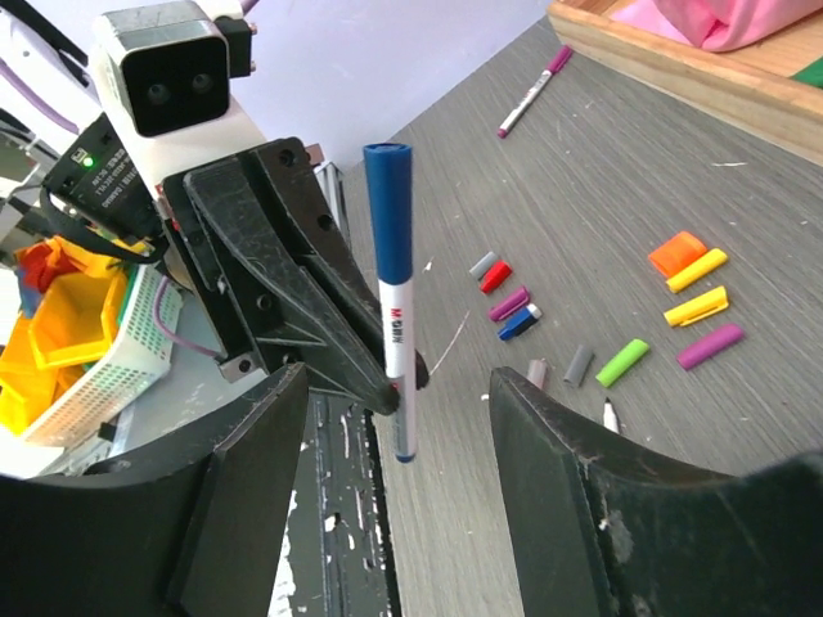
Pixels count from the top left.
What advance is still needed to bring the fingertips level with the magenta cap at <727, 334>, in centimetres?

Approx. 11.6cm

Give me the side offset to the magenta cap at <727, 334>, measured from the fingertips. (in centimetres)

Right by 21.2cm

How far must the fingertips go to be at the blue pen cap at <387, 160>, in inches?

Approx. 2.4in

